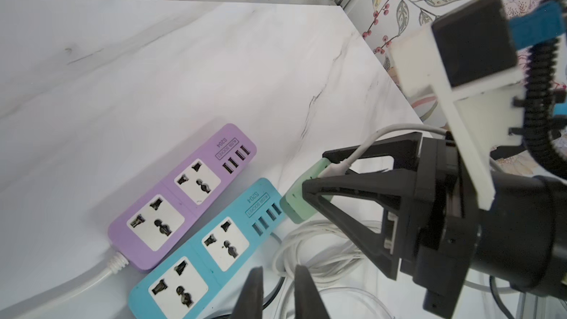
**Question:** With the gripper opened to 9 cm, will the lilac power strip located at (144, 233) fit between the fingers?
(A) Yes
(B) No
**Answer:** A

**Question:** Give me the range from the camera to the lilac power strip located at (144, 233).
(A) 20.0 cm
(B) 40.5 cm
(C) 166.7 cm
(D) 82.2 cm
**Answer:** A

